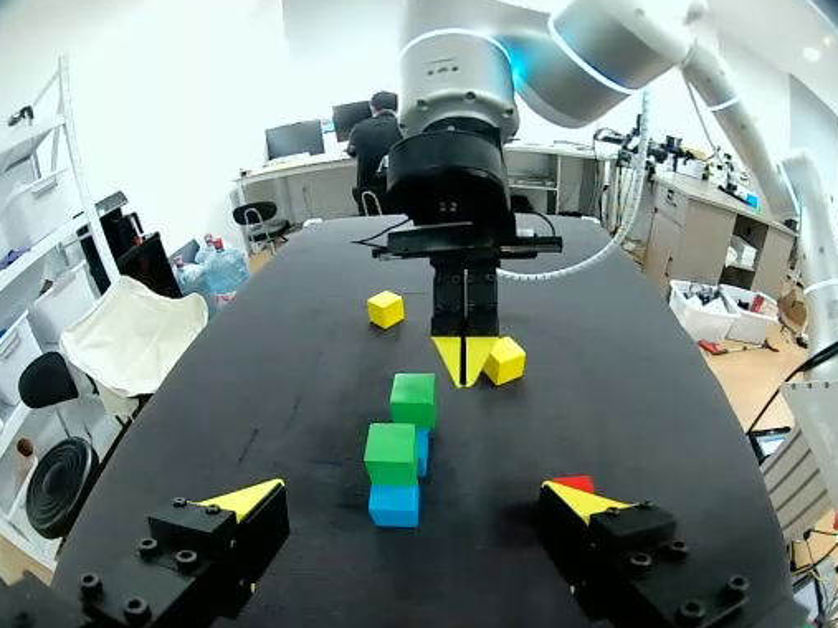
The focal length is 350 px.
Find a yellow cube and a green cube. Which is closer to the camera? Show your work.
Yellow cube: at (506, 359), depth ≈ 30.8 cm
Green cube: at (392, 442), depth ≈ 21.6 cm
Comparison: 21.6 < 30.8
Closer to the camera: green cube
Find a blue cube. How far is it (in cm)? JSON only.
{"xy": [392, 504], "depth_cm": 21.0}
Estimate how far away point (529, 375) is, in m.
0.33
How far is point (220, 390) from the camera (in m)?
0.35
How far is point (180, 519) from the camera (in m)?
0.06
